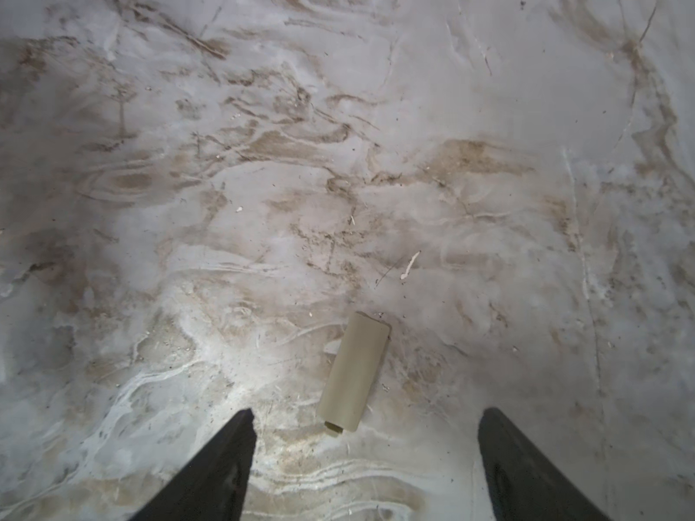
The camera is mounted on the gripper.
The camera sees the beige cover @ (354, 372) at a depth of 7 inches.
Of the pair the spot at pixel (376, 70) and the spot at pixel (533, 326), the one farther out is the spot at pixel (376, 70).
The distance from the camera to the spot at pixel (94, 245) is 8 inches.
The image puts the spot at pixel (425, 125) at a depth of 7 inches.
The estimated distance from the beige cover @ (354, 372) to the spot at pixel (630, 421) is 6 inches.
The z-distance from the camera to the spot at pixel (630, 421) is 6 inches.
